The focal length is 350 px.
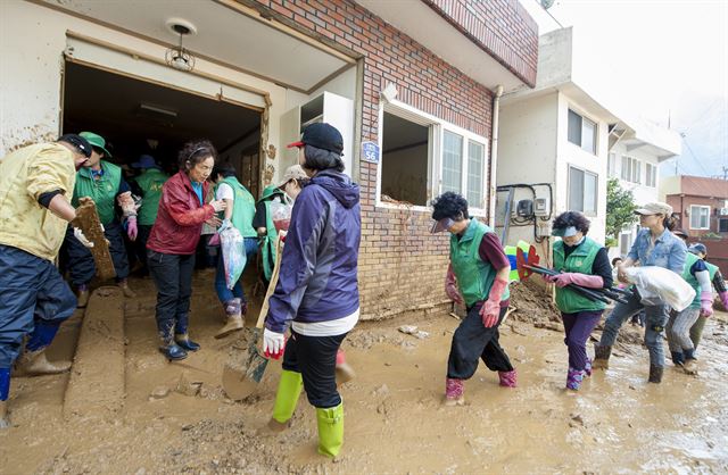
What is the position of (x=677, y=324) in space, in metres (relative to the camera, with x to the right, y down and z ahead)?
(3.39, 0.94, 3.78)

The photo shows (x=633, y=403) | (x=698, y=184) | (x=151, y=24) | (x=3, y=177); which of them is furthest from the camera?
(x=698, y=184)

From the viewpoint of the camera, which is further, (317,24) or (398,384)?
(317,24)

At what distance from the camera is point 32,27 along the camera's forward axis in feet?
9.85

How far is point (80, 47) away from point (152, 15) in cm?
77

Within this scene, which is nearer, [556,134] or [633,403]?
[633,403]

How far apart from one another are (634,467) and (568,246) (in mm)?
1734

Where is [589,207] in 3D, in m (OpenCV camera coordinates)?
(5.39, -0.72, 8.35)

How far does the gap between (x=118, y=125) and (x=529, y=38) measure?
8.36 m

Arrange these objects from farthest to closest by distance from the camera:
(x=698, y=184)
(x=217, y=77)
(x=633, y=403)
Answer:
(x=698, y=184) → (x=217, y=77) → (x=633, y=403)

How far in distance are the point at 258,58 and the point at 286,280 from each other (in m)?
3.42

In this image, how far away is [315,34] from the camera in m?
3.66

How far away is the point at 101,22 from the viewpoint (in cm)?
340

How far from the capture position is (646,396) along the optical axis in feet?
10.2

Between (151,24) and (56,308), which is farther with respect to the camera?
(151,24)

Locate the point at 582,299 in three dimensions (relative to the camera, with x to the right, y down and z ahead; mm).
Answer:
(1891, 535, 3021)

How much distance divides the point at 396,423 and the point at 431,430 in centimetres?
24

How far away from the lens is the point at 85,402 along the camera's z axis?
7.57ft

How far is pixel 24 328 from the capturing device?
2.18 meters

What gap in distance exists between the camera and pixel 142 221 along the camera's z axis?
4.29 meters

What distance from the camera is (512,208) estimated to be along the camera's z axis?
25.4ft

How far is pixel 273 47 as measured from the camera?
3830mm

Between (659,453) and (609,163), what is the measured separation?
13446mm
